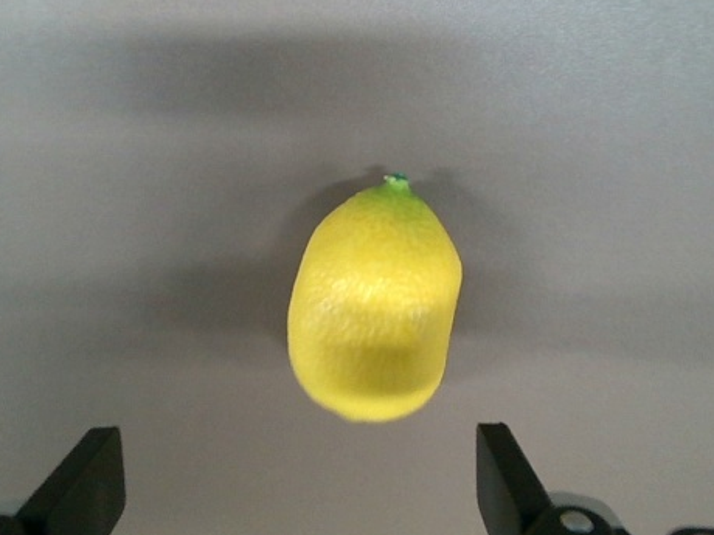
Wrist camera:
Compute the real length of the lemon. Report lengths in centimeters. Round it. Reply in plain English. Measured end to end, the lemon is approximately 9cm.
